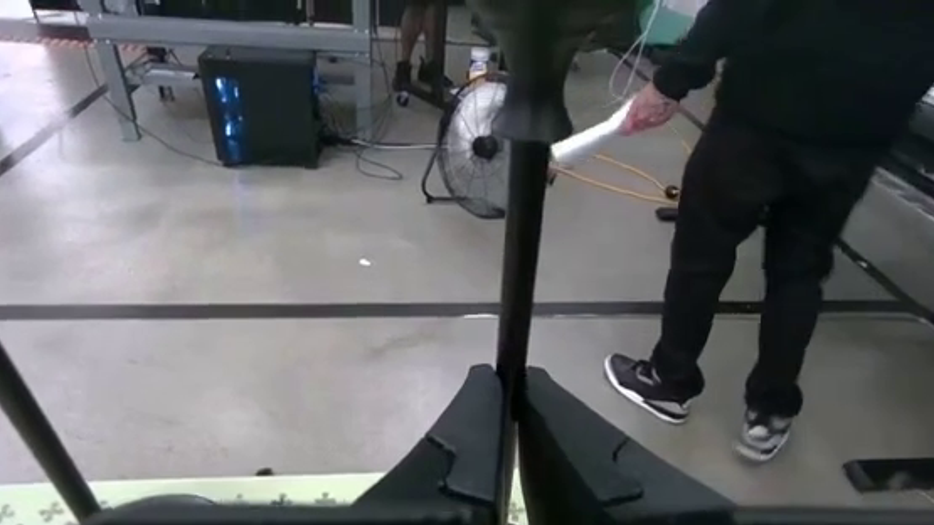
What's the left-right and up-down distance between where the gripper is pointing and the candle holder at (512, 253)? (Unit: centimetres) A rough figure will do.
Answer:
0 centimeters left and 3 centimeters up, then it's aligned.
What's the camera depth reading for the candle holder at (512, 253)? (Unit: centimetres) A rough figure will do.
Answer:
Roughly 9 centimeters.
